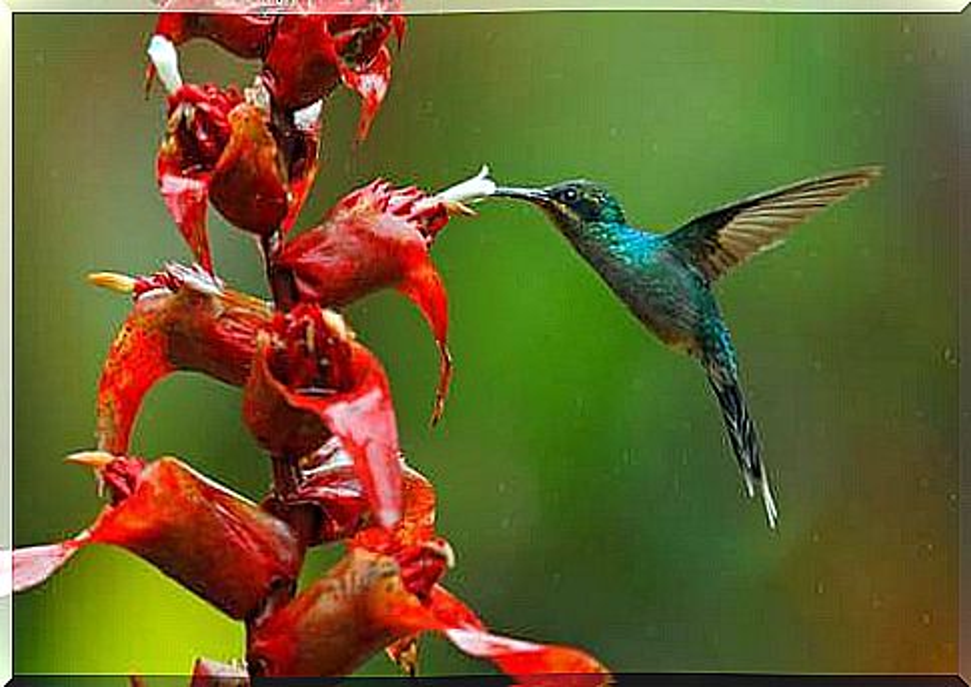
<question>For this image, determine the depth of the hovering hummingbird at 691,275. A rough figure will do. Write numbers in words.</question>
<answer>sixty-six centimetres</answer>
